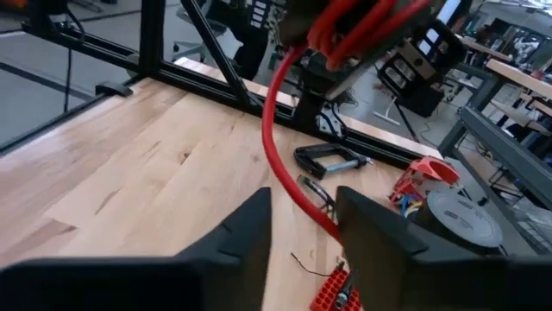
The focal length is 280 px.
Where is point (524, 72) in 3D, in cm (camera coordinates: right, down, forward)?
(131.8, -42.7, 146.3)

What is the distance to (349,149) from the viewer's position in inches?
24.52

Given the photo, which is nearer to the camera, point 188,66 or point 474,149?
point 188,66

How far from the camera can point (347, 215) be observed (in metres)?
0.091

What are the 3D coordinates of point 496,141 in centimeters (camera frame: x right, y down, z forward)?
(121.9, -6.6, 152.5)

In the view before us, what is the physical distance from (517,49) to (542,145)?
3573mm

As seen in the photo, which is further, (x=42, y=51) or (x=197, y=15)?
(x=42, y=51)

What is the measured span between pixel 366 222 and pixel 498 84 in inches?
82.49

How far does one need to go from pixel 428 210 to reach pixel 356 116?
110.06 inches

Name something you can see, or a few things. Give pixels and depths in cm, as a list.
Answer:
- small black clamp [332,160]: 56.7 cm

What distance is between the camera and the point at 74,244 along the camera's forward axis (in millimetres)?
281

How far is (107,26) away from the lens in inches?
108.87

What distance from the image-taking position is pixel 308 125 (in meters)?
0.616

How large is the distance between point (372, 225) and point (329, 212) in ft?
1.167

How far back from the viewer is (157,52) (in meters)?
0.591

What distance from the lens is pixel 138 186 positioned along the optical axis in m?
0.365

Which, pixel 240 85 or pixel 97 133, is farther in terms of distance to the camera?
pixel 240 85

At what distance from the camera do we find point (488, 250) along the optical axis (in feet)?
1.221
